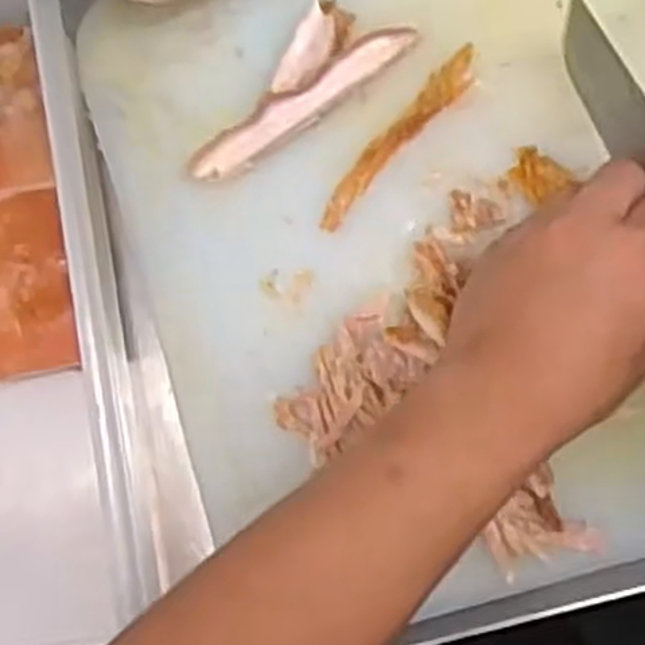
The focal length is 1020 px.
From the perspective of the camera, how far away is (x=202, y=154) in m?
0.490

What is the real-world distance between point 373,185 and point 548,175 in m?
0.083

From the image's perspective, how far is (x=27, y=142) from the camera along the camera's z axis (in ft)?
1.576

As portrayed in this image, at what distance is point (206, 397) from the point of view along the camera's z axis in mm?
496

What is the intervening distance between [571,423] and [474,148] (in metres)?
0.164

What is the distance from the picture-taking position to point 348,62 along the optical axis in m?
0.492

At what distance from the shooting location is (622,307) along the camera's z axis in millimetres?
400

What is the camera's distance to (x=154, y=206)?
507mm

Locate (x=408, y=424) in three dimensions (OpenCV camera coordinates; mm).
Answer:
(33, 39, 392)

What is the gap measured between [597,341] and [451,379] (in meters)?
0.057

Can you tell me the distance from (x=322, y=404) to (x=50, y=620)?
0.745 ft

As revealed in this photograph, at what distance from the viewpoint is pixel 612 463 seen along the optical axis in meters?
0.480

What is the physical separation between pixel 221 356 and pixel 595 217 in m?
0.187

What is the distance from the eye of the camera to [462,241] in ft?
1.622

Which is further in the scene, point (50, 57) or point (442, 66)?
point (442, 66)

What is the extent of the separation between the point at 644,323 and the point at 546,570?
0.138 m

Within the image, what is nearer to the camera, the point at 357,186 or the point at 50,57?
the point at 50,57

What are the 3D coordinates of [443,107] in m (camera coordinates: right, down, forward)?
(0.058, -0.105, 0.500)

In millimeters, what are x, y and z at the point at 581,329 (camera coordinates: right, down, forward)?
(98, 3, 395)

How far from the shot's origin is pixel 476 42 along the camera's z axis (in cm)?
50.3
